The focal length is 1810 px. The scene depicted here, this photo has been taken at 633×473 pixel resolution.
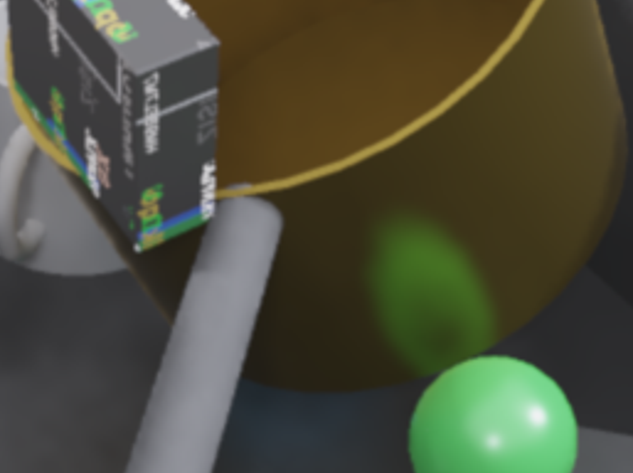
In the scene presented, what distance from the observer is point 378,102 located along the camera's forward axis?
2.362ft

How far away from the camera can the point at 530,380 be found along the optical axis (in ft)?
1.972

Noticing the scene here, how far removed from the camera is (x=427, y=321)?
61.2 cm

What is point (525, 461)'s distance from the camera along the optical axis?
588mm

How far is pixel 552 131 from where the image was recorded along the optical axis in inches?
23.34
